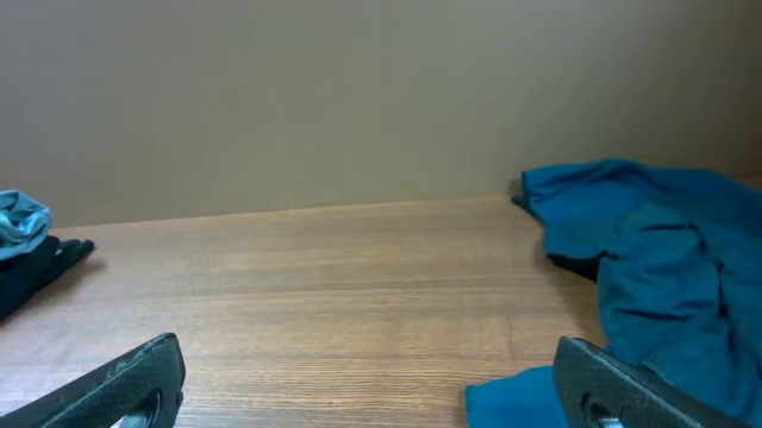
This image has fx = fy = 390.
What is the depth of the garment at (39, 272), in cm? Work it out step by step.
Physical size ~ 4.9 cm
Edges: (25, 254), (48, 284)
Size in pixels = sqrt((48 - 25)**2 + (284 - 254)**2) = 38 px
Distance from the camera = focal length * physical size / size in pixels = 390 * 4.9 / 38 = 50.3 cm
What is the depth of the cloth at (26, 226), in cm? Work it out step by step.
Physical size ~ 7.7 cm
Edges: (26, 195), (26, 252)
Size in pixels = 252 - 195 = 57 px
Distance from the camera = focal length * physical size / size in pixels = 390 * 7.7 / 57 = 52.7 cm
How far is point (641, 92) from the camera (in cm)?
52.9
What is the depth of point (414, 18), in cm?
50.5
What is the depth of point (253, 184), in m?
0.644
